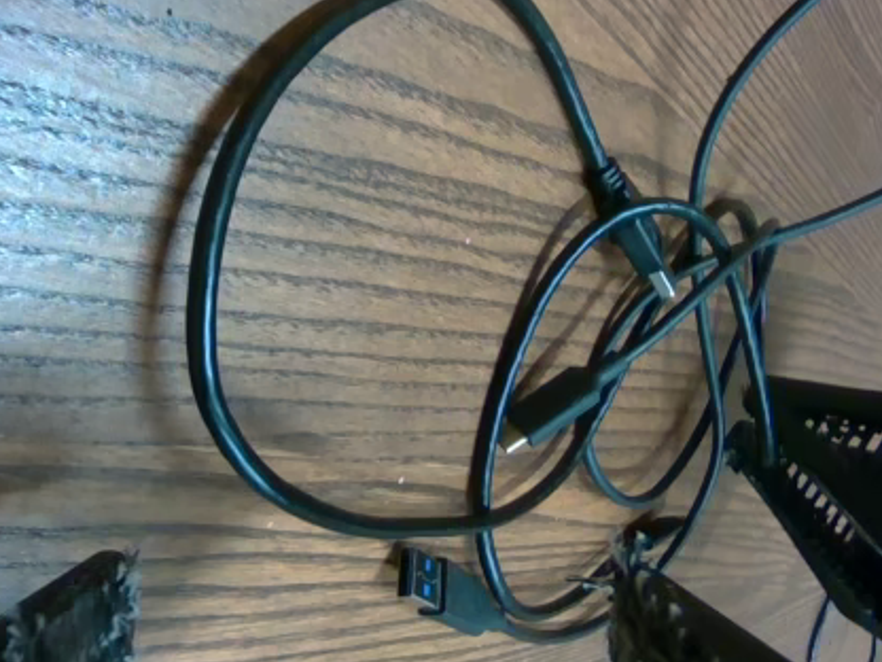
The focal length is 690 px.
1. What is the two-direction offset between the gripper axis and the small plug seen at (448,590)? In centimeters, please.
Shift 1.8 cm right and 6.3 cm down.
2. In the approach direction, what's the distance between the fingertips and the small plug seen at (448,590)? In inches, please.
Approximately 2.5 in.
